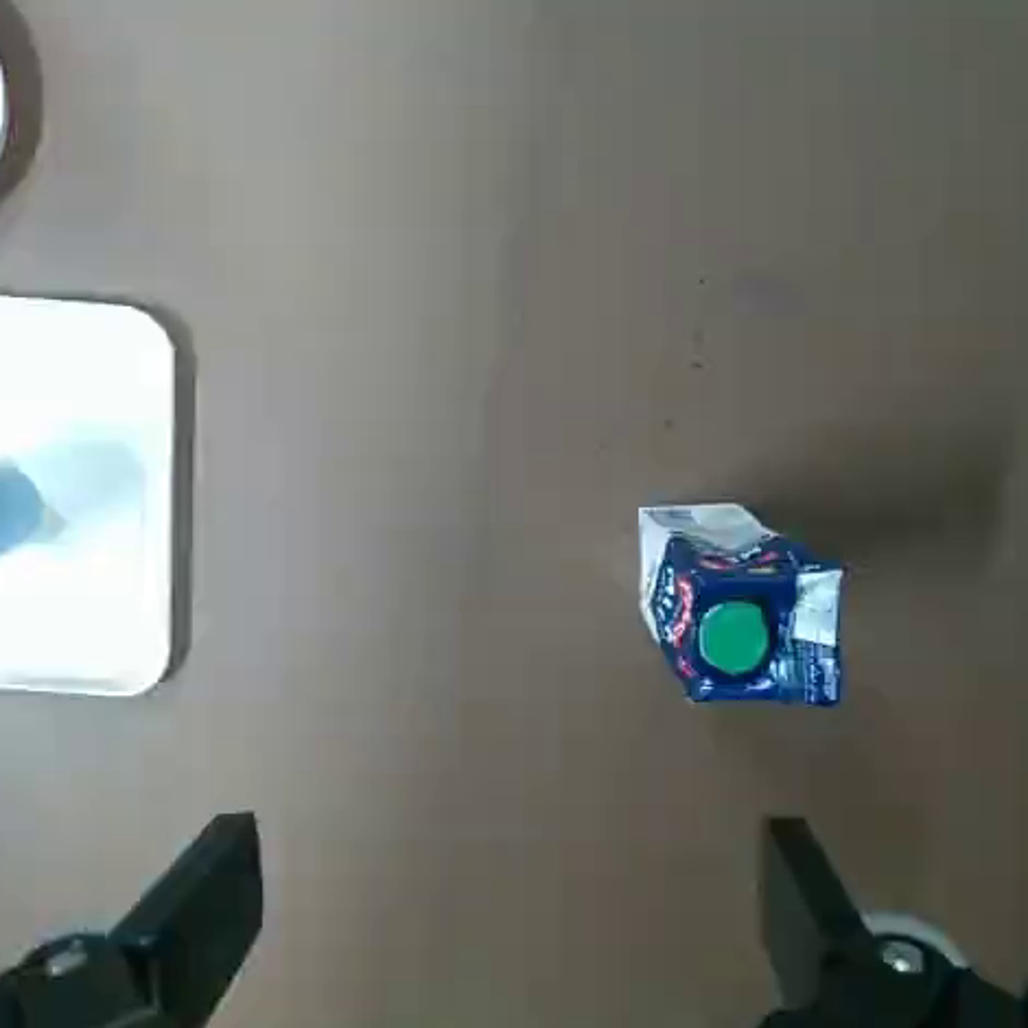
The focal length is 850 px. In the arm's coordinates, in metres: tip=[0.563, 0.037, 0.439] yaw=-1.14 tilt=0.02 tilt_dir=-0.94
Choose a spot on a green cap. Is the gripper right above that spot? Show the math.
Green cap: pixel (733, 639)
Going straight down, the gripper lands at: (542, 536)
Error right in the image: about 0.093 m
Error up in the image: about -0.028 m
Image right, in the arm's axes = (cos(yaw), sin(yaw)) = (cos(-1.14), sin(-1.14)) = (0.418, -0.909)
Image up, in the arm's axes = (-sin(yaw), cos(yaw)) = (0.909, 0.418)
Move = error right * image right + error up * image up = 0.093 * (0.418, -0.909) + (-0.028) * (0.909, 0.418) = (0.013, -0.096) m
New position = tip + move = (0.563, 0.037) + (0.013, -0.096) = (0.576, -0.059) m
Length of the move = sqrt(0.013^2 + (-0.096)^2) = 0.097 m
Lined up (within 0.02 m)? 0.097 >= 0.02, so no
